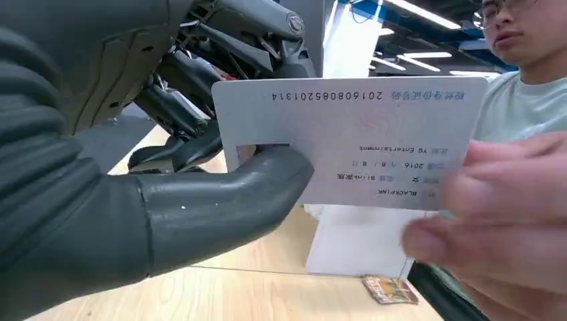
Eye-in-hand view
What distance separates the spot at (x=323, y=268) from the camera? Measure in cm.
47.3 centimeters.

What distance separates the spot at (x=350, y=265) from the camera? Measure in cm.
48.1 centimeters.

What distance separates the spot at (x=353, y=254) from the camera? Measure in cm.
47.6 centimeters.

